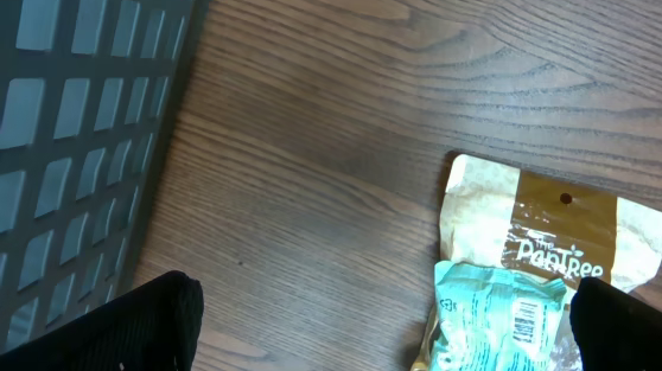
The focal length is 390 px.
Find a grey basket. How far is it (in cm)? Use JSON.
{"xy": [99, 14], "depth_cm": 15.1}
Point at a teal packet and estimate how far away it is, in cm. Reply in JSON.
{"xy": [500, 309], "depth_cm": 23.6}
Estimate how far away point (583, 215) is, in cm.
24.6
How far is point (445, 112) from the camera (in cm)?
26.5
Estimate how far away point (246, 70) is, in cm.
26.9
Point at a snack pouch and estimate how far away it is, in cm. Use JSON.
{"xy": [536, 224], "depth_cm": 24.3}
